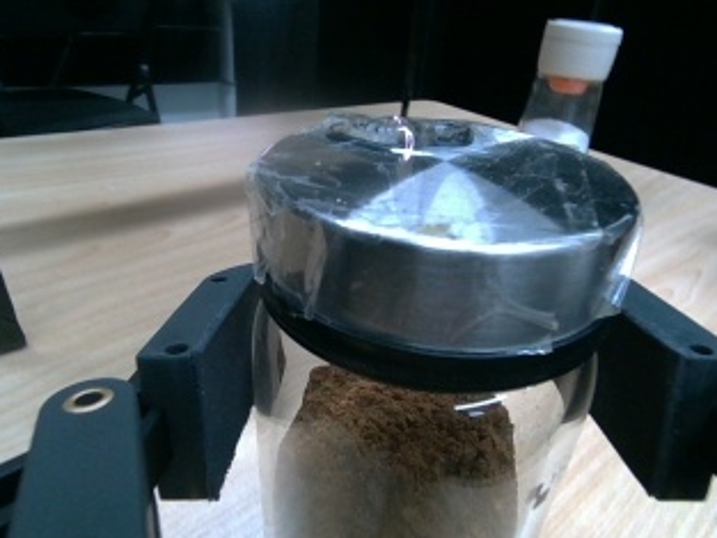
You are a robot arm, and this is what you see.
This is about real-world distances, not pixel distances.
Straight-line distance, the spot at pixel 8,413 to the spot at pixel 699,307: 16.2 inches.
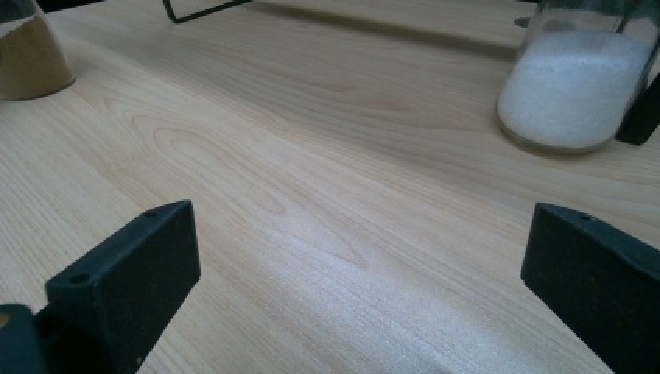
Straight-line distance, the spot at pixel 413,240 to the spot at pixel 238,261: 4.1 inches.
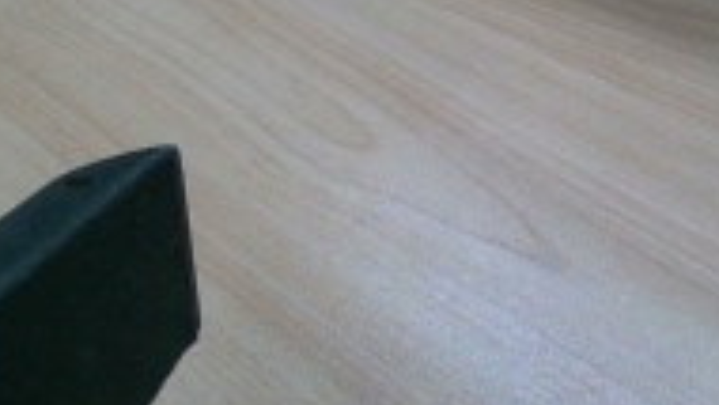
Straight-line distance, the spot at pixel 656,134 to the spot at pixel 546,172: 1.4 inches.
